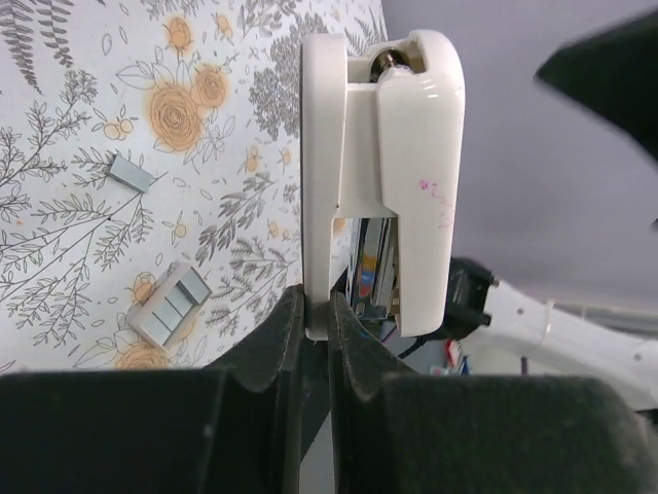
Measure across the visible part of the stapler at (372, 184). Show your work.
Actual span ≈ 4.0 cm
Opposite edges: (302, 185), (456, 183)
Span in the image = √((456 − 302)² + (185 − 183)²) = 154 px
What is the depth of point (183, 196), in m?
0.282
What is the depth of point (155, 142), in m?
0.262
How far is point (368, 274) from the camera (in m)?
0.133
